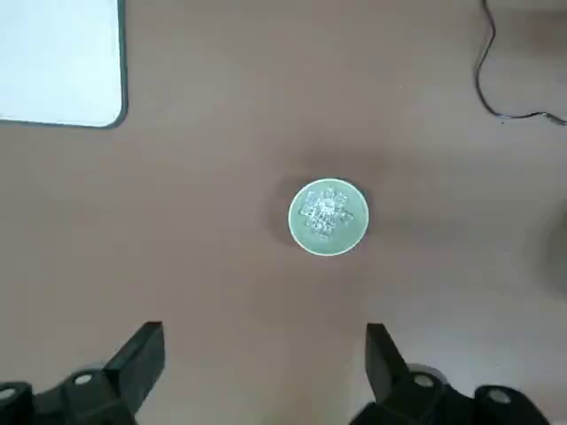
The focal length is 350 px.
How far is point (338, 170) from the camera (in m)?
0.552
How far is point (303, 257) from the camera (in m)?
0.588
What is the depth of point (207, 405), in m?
0.663
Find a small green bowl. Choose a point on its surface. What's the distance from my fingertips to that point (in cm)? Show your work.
Where the fingertips would meet: at (266, 328), depth ≈ 15.6 cm
Small green bowl: at (347, 236), depth ≈ 53.1 cm
Forward = object depth - fingertip depth = 53.1 - 15.6 = 37.5 cm
Right of the fingertips ≈ 10.5 cm
Down from the fingertips ≈ -2.1 cm
Distance = √(forward² + right² + down²) = √(37.5² + 10.5² + (-2.1)²) = 39.0 cm
